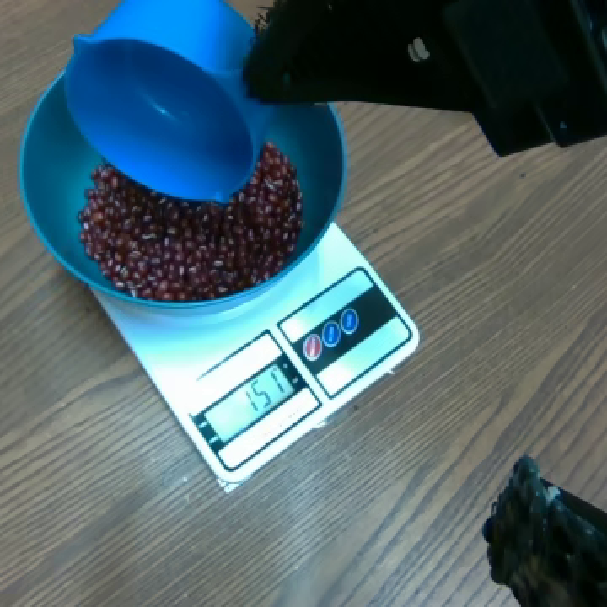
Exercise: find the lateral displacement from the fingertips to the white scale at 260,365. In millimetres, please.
9 millimeters right.
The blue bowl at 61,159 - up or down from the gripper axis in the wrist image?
Up.
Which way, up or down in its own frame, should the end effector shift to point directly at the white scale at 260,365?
Down.
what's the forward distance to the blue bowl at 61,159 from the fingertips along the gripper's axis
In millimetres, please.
241 millimeters.
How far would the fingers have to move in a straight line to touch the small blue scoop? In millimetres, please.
187 millimeters.
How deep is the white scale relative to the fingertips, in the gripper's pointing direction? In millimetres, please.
208 millimeters.
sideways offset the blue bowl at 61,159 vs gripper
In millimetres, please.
103 millimeters left.
